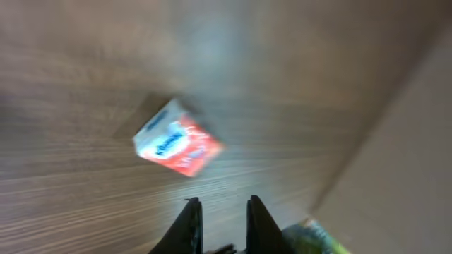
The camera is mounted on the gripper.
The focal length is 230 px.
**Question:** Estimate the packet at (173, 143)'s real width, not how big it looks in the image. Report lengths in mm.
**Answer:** 48 mm.

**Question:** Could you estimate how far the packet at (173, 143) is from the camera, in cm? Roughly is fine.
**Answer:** 19 cm.

